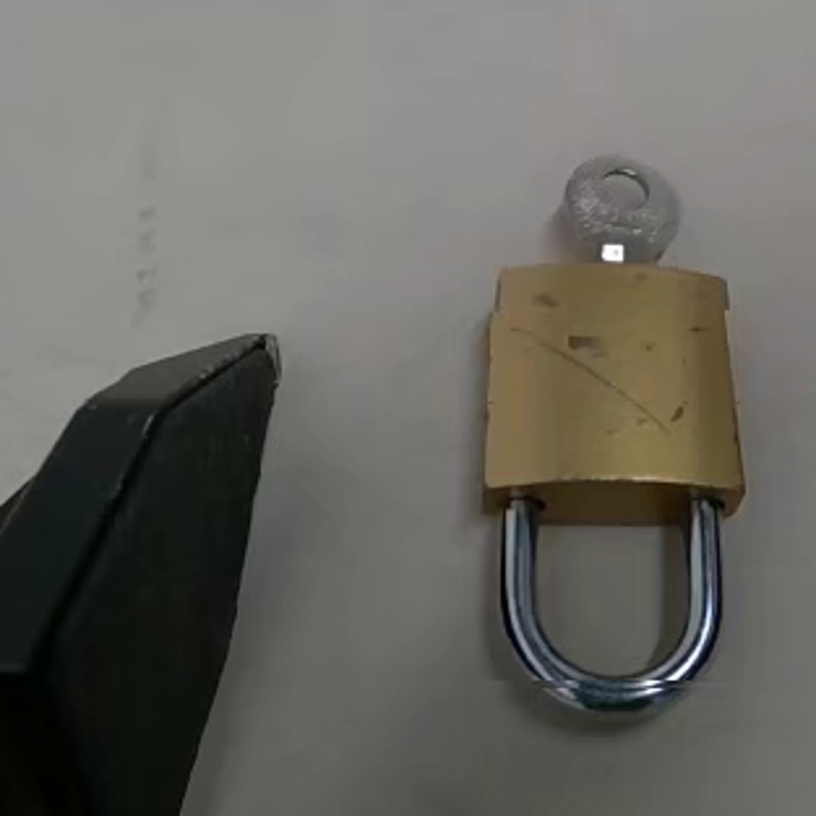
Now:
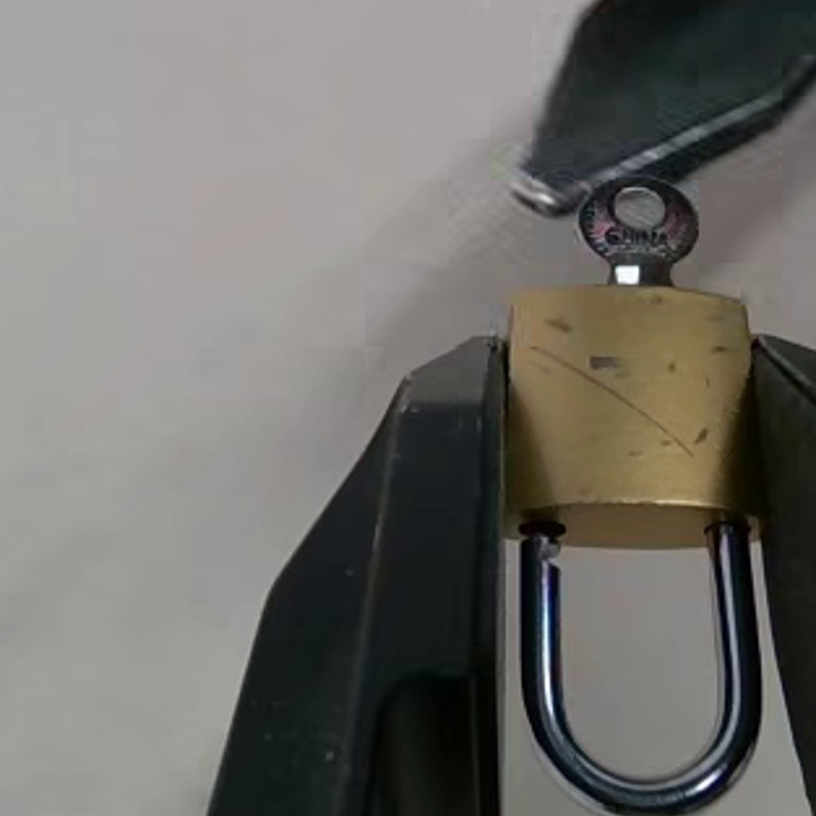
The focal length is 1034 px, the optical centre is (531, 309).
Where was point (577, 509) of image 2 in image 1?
on the gripper
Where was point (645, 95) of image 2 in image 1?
moved
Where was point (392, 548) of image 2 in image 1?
on the gripper
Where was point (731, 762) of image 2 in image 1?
on the gripper
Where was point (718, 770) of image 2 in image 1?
on the gripper
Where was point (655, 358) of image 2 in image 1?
moved
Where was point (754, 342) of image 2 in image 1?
on the gripper
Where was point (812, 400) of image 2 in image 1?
on the gripper
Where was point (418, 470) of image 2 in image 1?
on the gripper
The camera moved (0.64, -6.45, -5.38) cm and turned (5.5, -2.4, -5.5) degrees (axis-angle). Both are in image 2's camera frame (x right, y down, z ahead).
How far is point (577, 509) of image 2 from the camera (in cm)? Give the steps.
Same point in image 1: it moves with the camera, so can't triangulate
Depth ~ 8.9 cm
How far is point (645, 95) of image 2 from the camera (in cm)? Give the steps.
Same point in image 1: it moved, so can't triangulate
Depth ~ 10.6 cm
